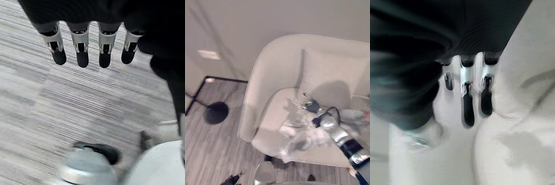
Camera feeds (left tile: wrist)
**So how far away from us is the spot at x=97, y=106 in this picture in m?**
About 0.549 m.

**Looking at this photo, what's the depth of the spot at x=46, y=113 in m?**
About 0.554 m.

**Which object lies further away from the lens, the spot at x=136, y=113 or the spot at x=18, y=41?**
The spot at x=18, y=41.

